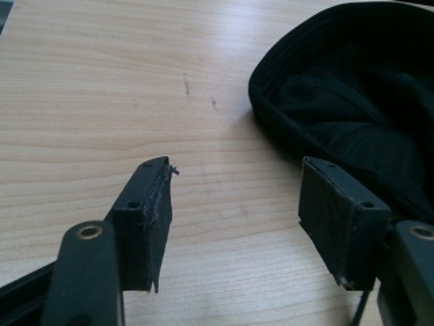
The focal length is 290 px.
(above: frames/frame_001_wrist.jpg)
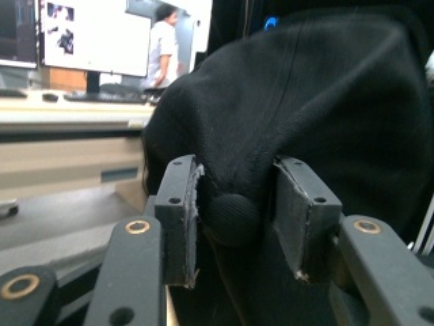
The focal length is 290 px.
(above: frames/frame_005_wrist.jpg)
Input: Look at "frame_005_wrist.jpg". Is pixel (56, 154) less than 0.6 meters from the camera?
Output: No
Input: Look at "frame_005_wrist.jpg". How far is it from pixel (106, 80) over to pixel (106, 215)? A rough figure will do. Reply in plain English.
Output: A string stretched from pixel (106, 80) to pixel (106, 215) would measure 0.91 meters.
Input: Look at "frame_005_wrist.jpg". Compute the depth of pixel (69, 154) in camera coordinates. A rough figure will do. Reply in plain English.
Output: The distance between the lens and pixel (69, 154) is 1.32 meters.
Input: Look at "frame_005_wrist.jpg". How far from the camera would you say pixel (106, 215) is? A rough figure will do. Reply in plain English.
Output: The scene depth at pixel (106, 215) is 1.72 meters.
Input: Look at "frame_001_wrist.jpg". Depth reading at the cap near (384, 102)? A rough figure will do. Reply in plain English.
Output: By my estimate, the cap near (384, 102) is 0.26 meters from the camera.
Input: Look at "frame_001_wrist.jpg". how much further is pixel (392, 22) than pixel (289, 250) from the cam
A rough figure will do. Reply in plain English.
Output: How much farther pixel (392, 22) is than pixel (289, 250) from the camera: 0.08 meters.
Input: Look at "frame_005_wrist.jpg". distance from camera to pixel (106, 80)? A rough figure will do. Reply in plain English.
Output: By my estimate, pixel (106, 80) is 1.96 meters from the camera.
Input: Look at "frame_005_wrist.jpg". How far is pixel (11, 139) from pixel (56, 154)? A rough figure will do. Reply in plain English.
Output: The distance from pixel (11, 139) to pixel (56, 154) is 0.19 meters.
